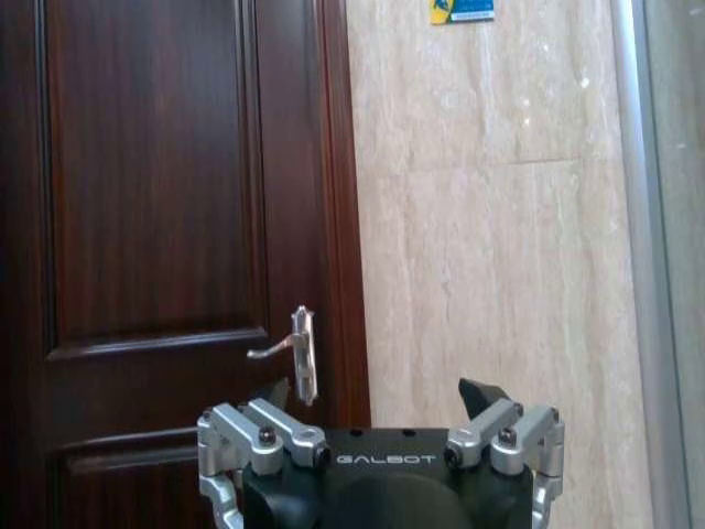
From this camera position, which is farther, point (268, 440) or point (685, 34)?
point (685, 34)

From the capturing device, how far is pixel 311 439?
12.6cm

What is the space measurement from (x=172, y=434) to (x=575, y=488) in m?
0.752

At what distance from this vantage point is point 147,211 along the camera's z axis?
0.728 meters

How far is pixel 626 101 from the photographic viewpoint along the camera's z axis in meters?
0.659

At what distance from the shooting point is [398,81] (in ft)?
2.170

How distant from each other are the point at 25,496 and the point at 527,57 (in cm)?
114.5

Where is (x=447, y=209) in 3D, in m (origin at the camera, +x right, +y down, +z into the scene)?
(0.158, -0.078, 0.649)

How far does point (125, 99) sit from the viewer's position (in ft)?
2.420

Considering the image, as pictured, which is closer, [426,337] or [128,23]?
[426,337]

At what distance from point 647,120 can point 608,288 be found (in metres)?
0.229

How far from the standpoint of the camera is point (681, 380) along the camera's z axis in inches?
23.47

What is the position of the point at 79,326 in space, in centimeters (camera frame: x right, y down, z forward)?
(-56.3, 8.9, 71.3)

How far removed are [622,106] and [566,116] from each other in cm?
10.1

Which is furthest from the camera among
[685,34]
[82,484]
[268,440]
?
[82,484]

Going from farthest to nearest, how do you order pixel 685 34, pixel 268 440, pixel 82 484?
pixel 82 484, pixel 685 34, pixel 268 440

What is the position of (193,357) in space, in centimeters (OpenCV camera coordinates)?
(-33.3, 13.4, 71.4)

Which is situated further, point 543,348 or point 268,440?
point 543,348

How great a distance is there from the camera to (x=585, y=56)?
0.675 metres

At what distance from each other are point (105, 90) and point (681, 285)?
1110 mm

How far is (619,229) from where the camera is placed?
0.656m

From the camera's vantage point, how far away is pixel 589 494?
62.6 centimetres

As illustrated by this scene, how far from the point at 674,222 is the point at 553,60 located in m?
0.295
